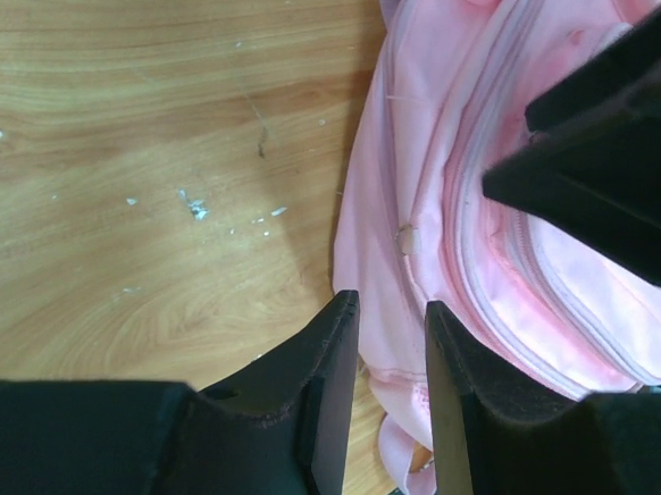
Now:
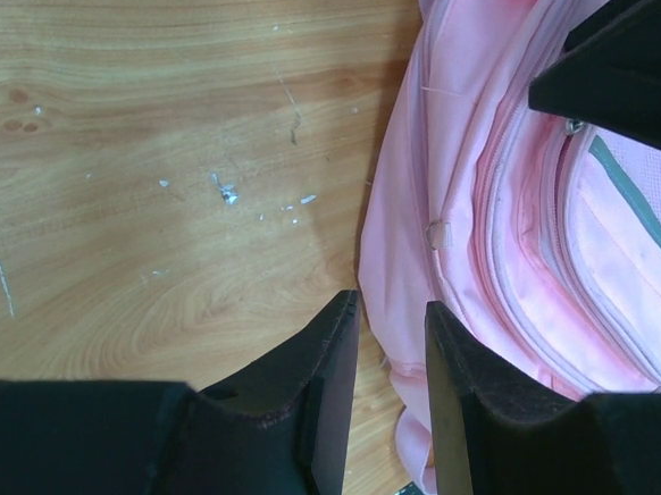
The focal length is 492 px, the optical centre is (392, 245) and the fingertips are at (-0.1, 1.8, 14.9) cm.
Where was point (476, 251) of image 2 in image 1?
[446, 255]
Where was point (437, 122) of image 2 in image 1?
[404, 129]
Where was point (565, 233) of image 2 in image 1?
[530, 234]
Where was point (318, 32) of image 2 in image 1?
[282, 46]
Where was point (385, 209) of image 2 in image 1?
[356, 217]
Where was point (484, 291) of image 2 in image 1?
[456, 294]
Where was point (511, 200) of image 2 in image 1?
[478, 203]
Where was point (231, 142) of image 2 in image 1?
[198, 158]
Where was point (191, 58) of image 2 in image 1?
[154, 77]
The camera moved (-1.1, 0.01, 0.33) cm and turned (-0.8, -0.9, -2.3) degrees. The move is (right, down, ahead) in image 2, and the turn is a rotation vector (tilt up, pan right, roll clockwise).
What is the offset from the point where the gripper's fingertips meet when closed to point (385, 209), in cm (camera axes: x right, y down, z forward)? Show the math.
Match in image 1: (356, 217)
Lens distortion: small
With the camera's turn undone = (356, 217) rotated by (0.8, 0.9, 2.3) degrees = (365, 209)
Disparity in x = 365 − 385 = -20 px
Pixels from centre = 365 − 392 = -27 px
Depth = (focal length × move right − pixels from centre × move ahead) ÷ disparity = (492 × (-1.1) − (-27) × 0.33) ÷ (-20) = (-541.2 − (-8.91)) ÷ (-20) = -532.29 ÷ (-20) = 26.6 cm
Right of the camera = (x − centre x) × depth ÷ focal length = (385 − 392) × 26.6 ÷ 492 = -0.4 cm
Down from the camera = (y − centre y) × depth ÷ focal length = (209 − 245) × 26.6 ÷ 492 = -1.9 cm
Offset = (right, down, depth) − fingertips = (-0.4, -1.9, 26.6) − (-0.1, 1.8, 14.9) = (-0.3, -3.7, 11.7) cm
Between the fingers? no
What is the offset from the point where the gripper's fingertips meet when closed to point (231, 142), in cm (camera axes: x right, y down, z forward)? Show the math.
Match in image 1: (198, 158)
Lens distortion: small
With the camera's turn undone = (198, 158) rotated by (0.8, 0.9, 2.3) degrees = (210, 144)
Disparity in x = 210 − 231 = -21 px
Pixels from centre = 210 − 392 = -182 px
Depth = (focal length × move right − pixels from centre × move ahead) ÷ disparity = (492 × (-1.1) − (-182) × 0.33) ÷ (-21) = (-541.2 − (-60.06)) ÷ (-21) = -481.14 ÷ (-21) = 22.9 cm
Right of the camera = (x − centre x) × depth ÷ focal length = (231 − 392) × 22.9 ÷ 492 = -7.5 cm
Down from the camera = (y − centre y) × depth ÷ focal length = (142 − 245) × 22.9 ÷ 492 = -4.8 cm
Offset = (right, down, depth) − fingertips = (-7.5, -4.8, 22.9) − (-0.1, 1.8, 14.9) = (-7.4, -6.6, 8.0) cm
Between the fingers? no
